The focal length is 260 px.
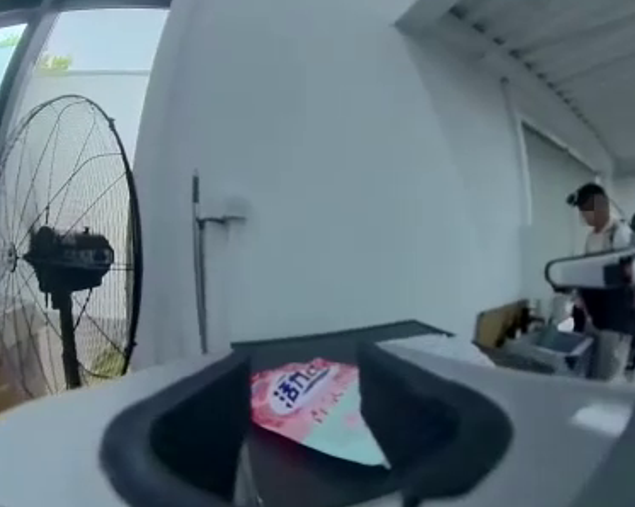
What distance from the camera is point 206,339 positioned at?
2.764 feet

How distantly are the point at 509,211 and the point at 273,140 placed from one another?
1584 mm

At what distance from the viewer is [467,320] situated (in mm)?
1374

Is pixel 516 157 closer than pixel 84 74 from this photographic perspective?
No

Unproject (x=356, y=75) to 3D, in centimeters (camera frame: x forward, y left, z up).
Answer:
(102.4, -19.6, 81.9)

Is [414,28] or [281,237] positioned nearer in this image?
[281,237]

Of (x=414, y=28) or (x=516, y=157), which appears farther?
(x=516, y=157)

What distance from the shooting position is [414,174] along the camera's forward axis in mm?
1165

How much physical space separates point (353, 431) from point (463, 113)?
5.530 ft

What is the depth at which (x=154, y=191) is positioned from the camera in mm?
751

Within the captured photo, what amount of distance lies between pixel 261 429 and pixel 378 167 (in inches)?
41.18

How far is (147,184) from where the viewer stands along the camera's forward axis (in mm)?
738

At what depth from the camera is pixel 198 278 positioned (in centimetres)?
78.9

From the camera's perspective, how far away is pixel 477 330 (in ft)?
4.61

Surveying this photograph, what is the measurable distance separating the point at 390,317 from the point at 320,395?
0.88 meters

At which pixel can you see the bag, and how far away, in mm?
[312,409], 324 mm

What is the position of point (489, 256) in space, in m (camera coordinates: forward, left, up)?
(1.423, -1.037, -0.035)

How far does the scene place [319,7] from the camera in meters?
0.93
